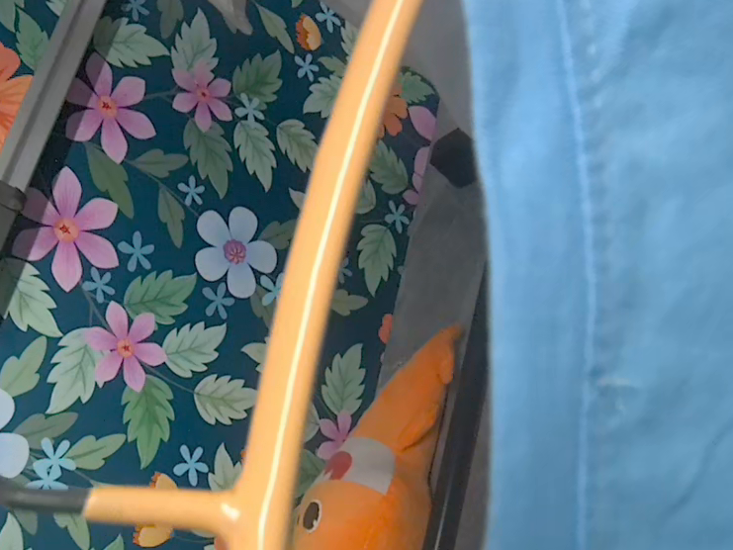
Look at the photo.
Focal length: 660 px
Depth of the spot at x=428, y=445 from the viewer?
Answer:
Looks like 528 mm.
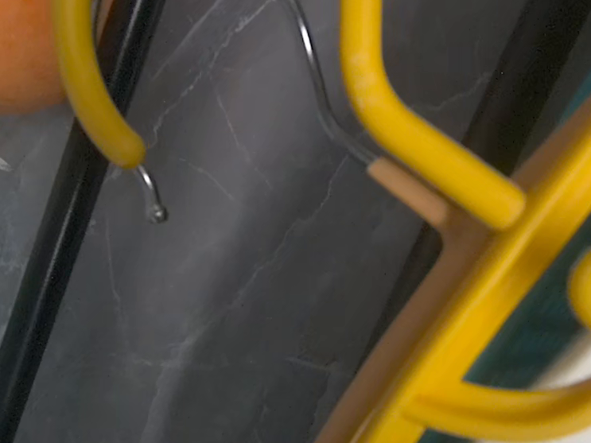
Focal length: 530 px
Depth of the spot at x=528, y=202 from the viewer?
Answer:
Looks like 78 mm.
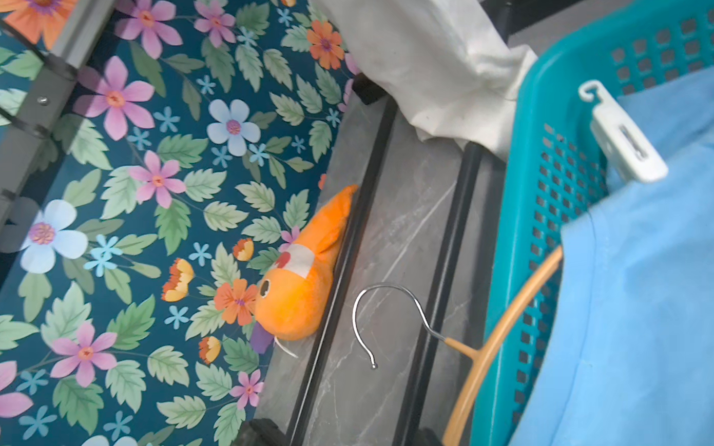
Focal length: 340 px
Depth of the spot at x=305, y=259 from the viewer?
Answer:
Looks like 449 mm.
